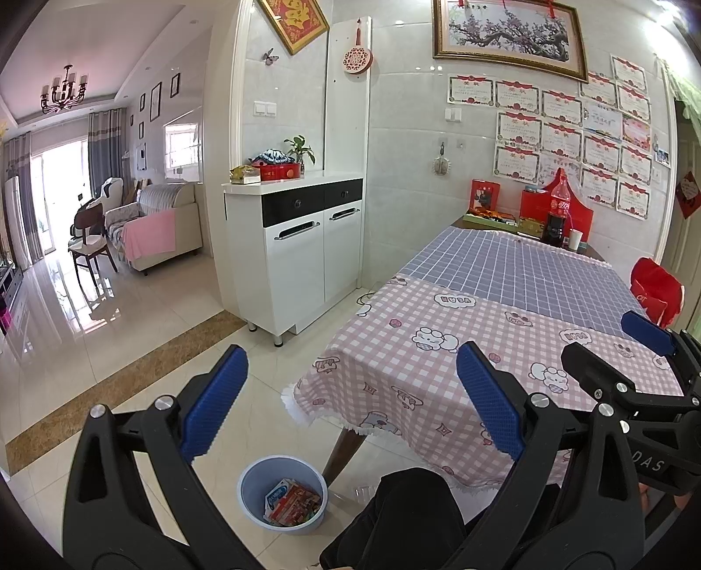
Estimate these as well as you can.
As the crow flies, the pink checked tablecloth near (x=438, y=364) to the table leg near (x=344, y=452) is 40.4 centimetres.
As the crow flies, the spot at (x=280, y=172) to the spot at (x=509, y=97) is 134.5 centimetres.
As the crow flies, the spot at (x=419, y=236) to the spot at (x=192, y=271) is 204.1 centimetres.
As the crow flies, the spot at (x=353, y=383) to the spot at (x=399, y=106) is 163.3 centimetres.
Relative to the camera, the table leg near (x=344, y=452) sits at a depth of 57.6 centimetres.
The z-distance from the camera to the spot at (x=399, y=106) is 147.1 centimetres.
